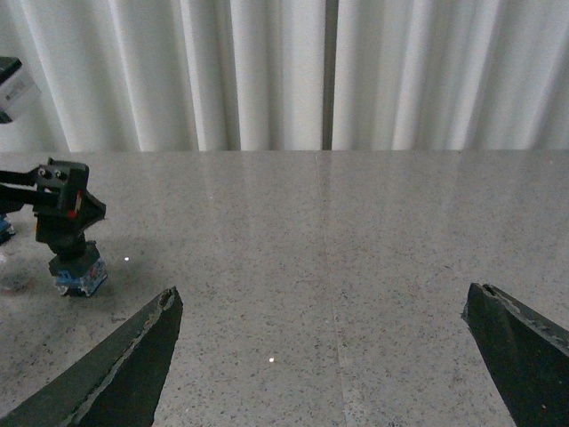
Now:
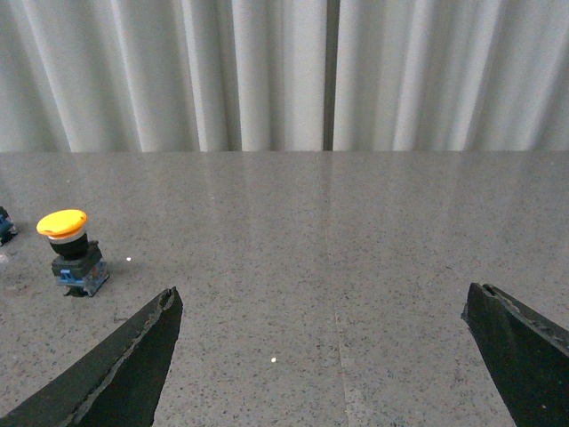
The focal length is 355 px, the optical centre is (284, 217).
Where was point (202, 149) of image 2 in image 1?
[201, 149]
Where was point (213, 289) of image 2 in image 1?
[211, 289]
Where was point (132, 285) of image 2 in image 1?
[130, 285]
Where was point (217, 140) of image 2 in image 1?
[216, 140]
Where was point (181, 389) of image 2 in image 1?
[179, 389]
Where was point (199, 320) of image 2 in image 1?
[197, 320]
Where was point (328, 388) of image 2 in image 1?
[326, 388]
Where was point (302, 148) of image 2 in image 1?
[301, 147]
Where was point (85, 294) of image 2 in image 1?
[83, 294]
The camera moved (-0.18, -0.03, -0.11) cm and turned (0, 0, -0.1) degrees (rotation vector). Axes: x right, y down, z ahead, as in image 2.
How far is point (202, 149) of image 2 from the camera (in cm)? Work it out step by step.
Same point in image 1: (201, 149)
Lens distortion: small
Corrected for the turn = (201, 149) rotated by (0, 0, 0.1) degrees = (201, 149)
Parallax in x = 201 - 202 = -1 px, too small to triangulate
Estimated depth ≈ 70.0 cm
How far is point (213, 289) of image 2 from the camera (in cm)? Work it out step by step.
Same point in image 1: (211, 289)
Lens distortion: small
Corrected for the turn = (211, 289) rotated by (0, 0, 0.1) degrees = (211, 289)
Parallax in x = 211 - 213 = -2 px, too small to triangulate
Estimated depth ≈ 34.1 cm
